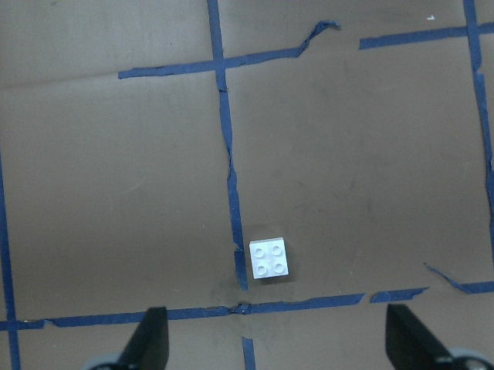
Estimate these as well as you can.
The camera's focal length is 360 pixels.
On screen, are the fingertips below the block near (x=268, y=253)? yes
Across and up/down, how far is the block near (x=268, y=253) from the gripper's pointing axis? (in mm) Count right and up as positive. 5, -23
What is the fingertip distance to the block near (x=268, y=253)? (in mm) 163
